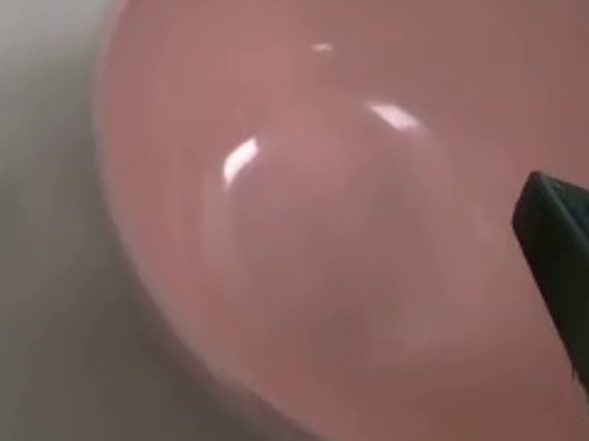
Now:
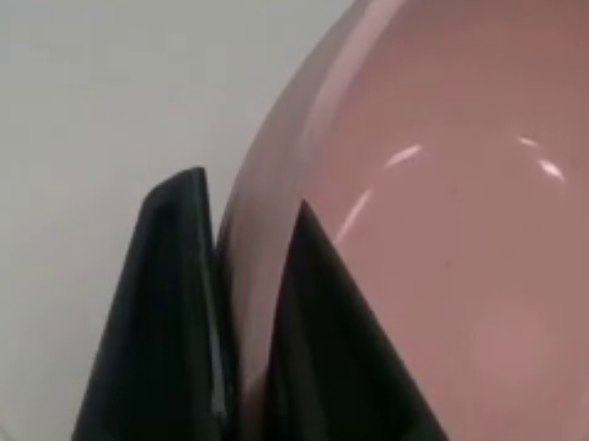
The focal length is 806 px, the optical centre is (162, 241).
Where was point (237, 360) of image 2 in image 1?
on the gripper
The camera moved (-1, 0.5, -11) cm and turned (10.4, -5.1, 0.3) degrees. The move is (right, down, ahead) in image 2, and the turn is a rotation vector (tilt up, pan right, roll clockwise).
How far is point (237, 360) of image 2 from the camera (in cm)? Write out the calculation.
In image 1: it moves with the camera, so can't triangulate
Estimated depth ≈ 8.8 cm
